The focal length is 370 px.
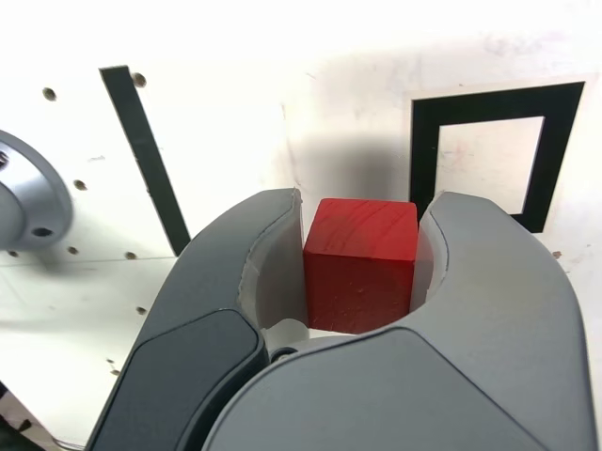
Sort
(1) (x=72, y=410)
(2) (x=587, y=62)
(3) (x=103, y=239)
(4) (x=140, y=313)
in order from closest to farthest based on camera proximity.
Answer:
(2) (x=587, y=62) < (3) (x=103, y=239) < (4) (x=140, y=313) < (1) (x=72, y=410)

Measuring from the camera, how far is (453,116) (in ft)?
0.74

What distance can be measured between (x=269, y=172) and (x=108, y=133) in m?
0.11

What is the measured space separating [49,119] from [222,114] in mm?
122

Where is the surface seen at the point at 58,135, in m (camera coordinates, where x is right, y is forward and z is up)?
(-0.168, 0.255, 0.063)

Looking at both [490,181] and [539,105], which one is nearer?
[539,105]

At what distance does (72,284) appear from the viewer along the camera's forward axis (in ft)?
1.10

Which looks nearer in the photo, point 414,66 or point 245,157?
point 414,66

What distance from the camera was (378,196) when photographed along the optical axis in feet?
0.86

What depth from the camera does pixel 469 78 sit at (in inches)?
8.43

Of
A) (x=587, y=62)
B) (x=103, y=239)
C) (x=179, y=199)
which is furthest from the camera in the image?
(x=103, y=239)

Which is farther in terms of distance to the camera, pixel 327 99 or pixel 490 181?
pixel 490 181

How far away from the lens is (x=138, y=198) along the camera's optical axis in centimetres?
27.8

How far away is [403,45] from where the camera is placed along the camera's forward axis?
0.681 ft

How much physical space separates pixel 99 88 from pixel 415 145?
0.21 meters

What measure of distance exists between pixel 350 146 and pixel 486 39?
0.10m

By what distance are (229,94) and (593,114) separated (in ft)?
0.73

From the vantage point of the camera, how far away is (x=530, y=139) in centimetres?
23.1

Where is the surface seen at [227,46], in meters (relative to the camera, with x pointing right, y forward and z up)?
(-0.042, 0.215, 0.106)

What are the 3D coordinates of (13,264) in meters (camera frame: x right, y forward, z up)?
(-0.257, 0.328, -0.035)

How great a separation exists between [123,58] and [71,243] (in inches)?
6.65

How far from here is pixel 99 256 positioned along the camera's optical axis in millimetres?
315

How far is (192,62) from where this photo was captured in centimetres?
22.2
